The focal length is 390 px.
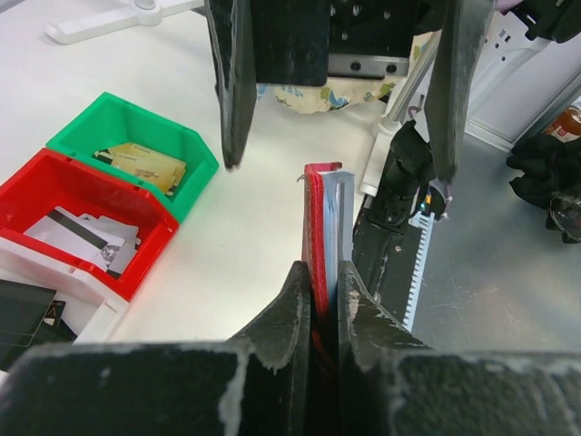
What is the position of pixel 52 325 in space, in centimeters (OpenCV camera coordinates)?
(-26.5, 12.0, 46.6)

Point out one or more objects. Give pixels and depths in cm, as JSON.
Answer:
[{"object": "table", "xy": [239, 236], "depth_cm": 58.9}, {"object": "red bin", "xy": [22, 195], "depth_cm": 49.6}]

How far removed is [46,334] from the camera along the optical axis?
45.8 cm

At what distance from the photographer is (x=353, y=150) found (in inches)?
29.03

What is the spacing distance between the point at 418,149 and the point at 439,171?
44.7 cm

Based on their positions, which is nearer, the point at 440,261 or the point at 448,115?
the point at 448,115

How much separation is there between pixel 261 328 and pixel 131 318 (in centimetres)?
46.5

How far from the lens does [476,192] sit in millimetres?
756

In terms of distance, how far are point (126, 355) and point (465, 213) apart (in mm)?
768

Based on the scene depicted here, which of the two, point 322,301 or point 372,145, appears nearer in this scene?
point 322,301

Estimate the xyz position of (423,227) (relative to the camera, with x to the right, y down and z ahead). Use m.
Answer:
(0.237, 0.017, 0.676)

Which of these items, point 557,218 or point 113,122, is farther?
point 557,218

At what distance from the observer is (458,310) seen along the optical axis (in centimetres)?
60.2

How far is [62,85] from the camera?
66.8 centimetres

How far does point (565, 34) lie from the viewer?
0.418 meters

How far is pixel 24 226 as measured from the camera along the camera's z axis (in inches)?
20.20

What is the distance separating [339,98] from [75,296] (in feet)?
1.690

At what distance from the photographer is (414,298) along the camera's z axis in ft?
1.953
